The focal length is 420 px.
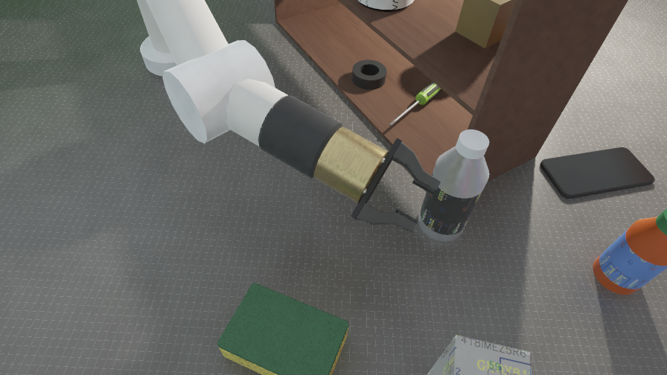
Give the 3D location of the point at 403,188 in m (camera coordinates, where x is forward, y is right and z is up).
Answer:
(0.567, 0.095, -0.002)

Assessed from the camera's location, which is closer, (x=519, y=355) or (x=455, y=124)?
(x=519, y=355)

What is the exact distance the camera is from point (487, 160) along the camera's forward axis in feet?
1.729

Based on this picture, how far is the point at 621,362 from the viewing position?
1.406 feet

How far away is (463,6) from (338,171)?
0.930ft

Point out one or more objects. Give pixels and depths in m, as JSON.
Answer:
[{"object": "sponge", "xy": [282, 335], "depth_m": 0.401}, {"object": "screwdriver", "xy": [422, 98], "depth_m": 0.654}, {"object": "bottle", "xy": [455, 187], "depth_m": 0.438}]

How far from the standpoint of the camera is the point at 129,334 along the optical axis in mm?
433

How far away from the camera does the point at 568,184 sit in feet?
1.869

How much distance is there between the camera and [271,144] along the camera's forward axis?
406 millimetres

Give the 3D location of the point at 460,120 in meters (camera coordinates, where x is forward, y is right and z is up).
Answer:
(0.649, 0.198, 0.105)

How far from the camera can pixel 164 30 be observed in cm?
45.1

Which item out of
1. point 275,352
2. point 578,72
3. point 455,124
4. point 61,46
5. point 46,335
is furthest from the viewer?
point 61,46

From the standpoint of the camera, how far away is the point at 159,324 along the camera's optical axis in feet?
1.445

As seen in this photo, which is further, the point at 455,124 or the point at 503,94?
the point at 455,124

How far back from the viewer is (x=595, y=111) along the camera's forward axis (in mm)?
681

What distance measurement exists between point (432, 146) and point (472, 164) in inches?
7.40

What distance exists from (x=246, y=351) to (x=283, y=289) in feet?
0.298

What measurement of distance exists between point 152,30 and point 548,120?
1.978 feet
